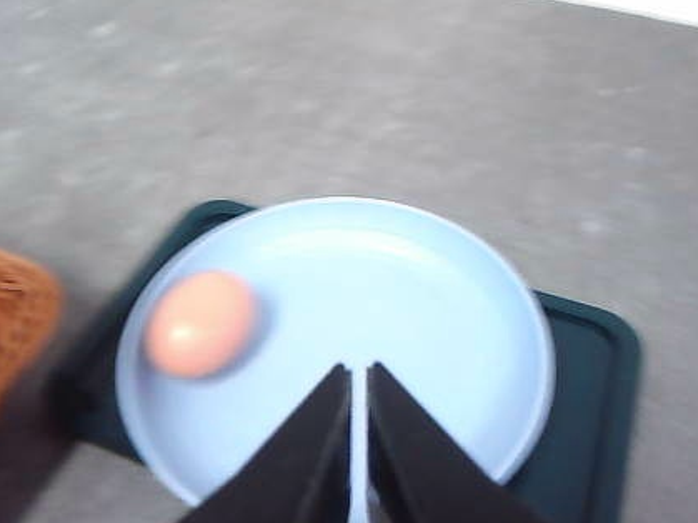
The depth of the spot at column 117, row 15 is 63 centimeters.
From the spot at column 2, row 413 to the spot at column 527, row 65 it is 44 centimeters.
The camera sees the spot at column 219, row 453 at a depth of 35 centimeters.
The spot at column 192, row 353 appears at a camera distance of 35 centimeters.
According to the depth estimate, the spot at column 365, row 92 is 56 centimeters from the camera.
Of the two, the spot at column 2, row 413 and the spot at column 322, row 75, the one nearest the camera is the spot at column 2, row 413.
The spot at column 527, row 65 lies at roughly 59 centimeters from the camera.
